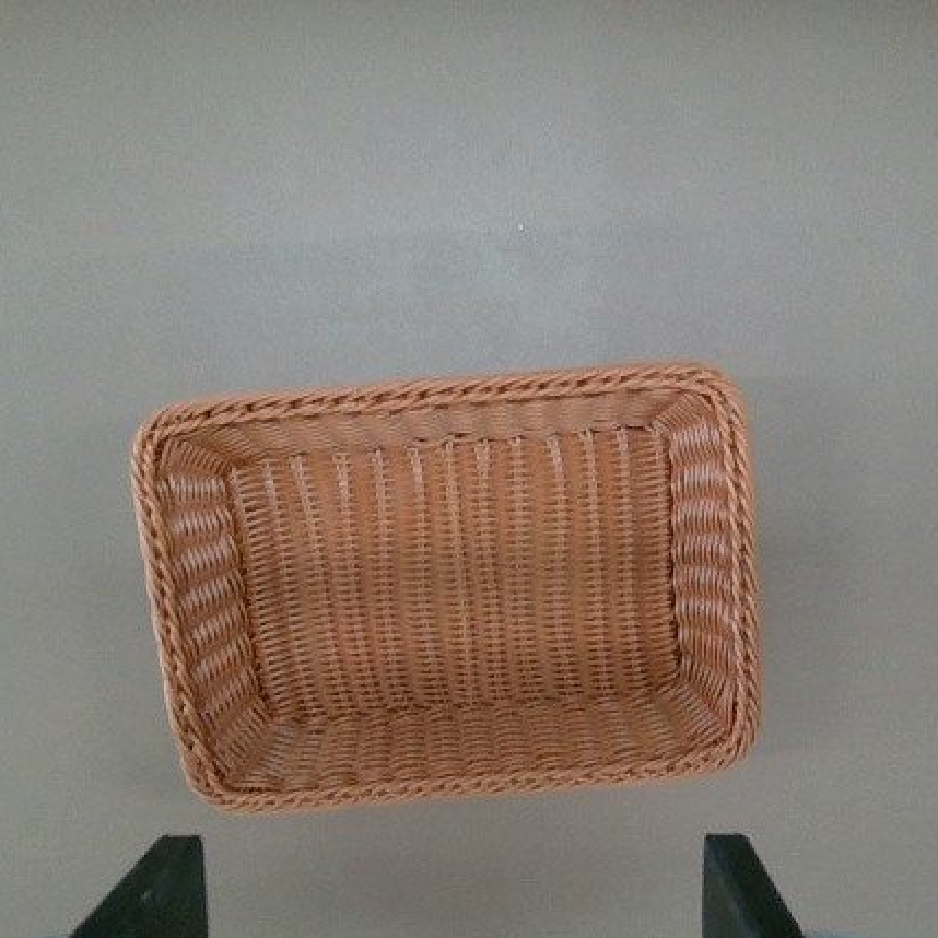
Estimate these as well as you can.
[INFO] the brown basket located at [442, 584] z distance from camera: 537 mm
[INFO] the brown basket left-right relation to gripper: left
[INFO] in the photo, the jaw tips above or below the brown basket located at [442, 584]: below
